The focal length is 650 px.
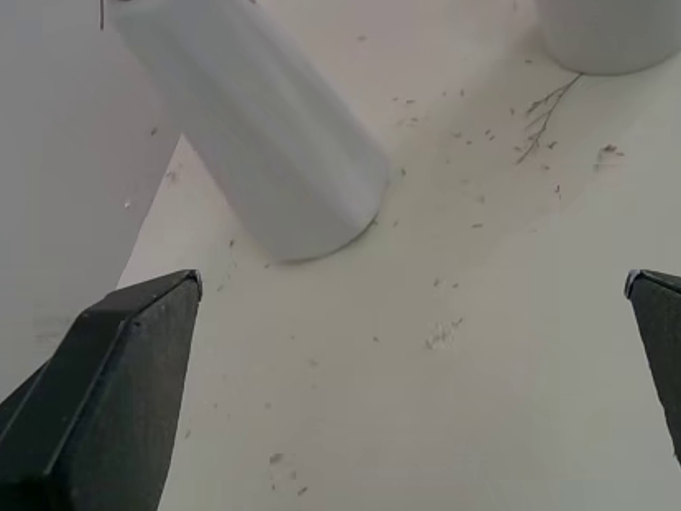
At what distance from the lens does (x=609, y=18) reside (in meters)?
0.275

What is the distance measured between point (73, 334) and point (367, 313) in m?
0.220

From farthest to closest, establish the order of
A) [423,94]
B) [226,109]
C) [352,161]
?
[423,94], [352,161], [226,109]

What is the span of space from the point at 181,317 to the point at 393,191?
23.4 centimetres

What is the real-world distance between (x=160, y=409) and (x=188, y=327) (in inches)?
0.65

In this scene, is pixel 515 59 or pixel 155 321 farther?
pixel 515 59

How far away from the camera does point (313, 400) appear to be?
27.9 centimetres

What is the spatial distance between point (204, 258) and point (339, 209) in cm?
9.5

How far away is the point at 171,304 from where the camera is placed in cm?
9.2

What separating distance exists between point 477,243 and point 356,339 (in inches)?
2.69

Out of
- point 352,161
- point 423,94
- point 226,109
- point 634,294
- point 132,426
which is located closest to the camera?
point 132,426

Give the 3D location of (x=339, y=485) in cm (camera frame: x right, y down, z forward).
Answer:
(0.0, 9.1, 25.4)

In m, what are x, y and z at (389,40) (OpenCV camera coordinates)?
(0.029, -0.129, 0.384)

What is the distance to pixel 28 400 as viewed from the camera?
6.7 centimetres

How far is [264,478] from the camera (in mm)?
269

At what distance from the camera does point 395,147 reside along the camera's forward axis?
0.336 m

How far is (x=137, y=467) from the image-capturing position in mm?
77

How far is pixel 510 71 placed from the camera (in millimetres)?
331

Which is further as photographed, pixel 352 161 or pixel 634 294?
pixel 352 161

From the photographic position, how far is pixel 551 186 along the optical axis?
0.937 ft

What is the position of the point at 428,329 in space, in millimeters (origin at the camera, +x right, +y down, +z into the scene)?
(37, 32, 274)

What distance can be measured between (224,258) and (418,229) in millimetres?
107

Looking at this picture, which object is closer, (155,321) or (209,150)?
(155,321)
